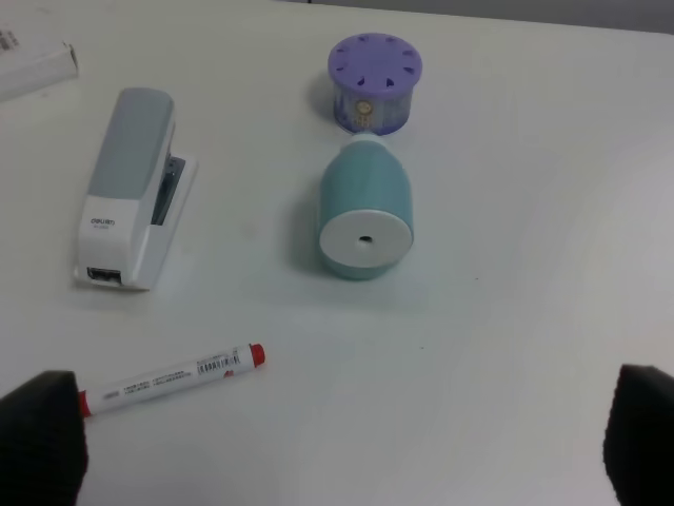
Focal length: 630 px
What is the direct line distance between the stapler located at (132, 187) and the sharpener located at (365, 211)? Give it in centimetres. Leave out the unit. 15.8
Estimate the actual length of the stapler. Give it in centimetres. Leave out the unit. 14.1
